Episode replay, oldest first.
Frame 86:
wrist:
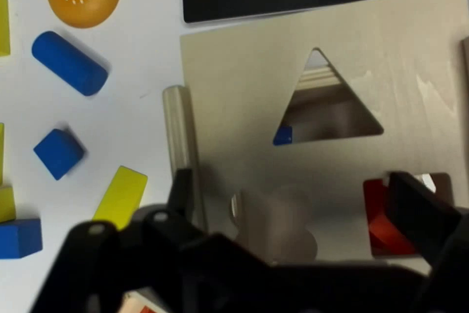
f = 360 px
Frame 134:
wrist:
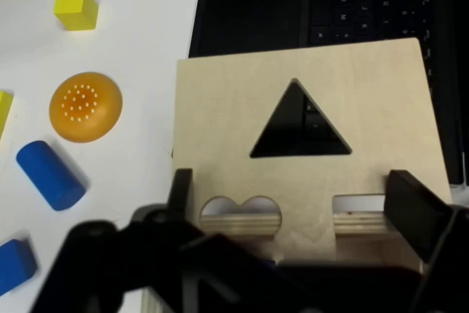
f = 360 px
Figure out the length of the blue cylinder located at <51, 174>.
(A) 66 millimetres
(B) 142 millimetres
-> (A)
